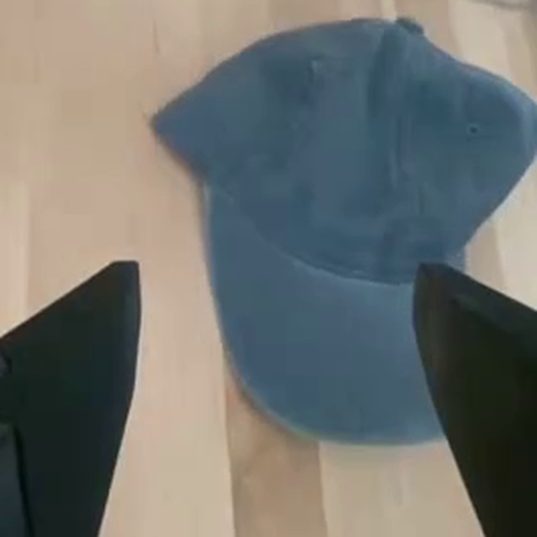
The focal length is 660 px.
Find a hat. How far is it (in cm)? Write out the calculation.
Pixel: (358, 142)
Opposite edges: (254, 398), (385, 20)
Apparent size = sqrt((385 - 254)^2 + (398 - 20)^2) = 400 px
Real size ≈ 20.1 cm
Depth = focal length * real size / apparent size = 660 * 20.1 / 400 = 33.2 cm
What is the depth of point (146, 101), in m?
0.347
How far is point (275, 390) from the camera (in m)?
0.310
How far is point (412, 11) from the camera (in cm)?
44.2
